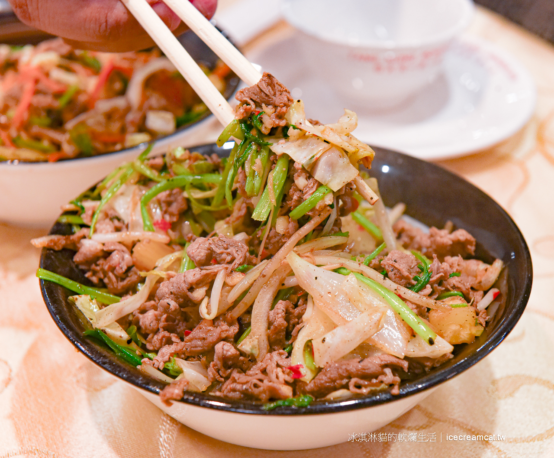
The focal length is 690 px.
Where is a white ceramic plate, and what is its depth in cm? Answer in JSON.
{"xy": [430, 114], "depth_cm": 44.0}
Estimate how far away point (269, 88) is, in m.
0.251
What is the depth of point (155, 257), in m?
0.283
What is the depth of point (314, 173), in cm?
24.7
